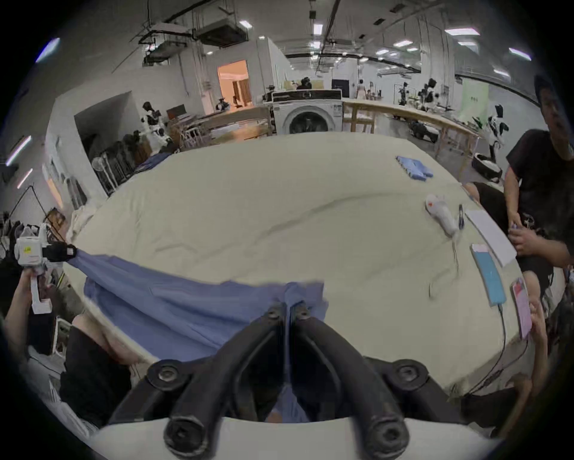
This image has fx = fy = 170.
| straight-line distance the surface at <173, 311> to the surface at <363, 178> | 558 millimeters |
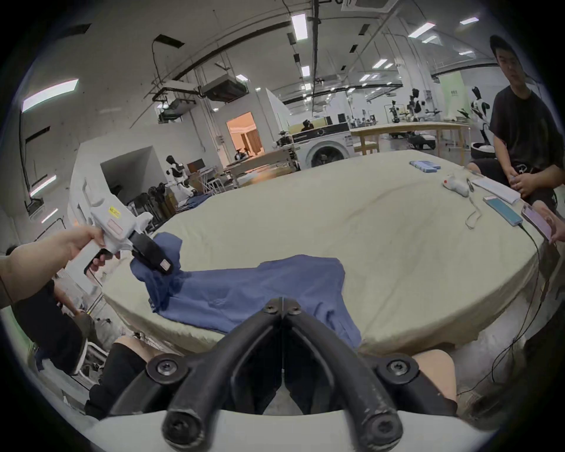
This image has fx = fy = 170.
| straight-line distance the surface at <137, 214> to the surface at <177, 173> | 1595 millimeters |
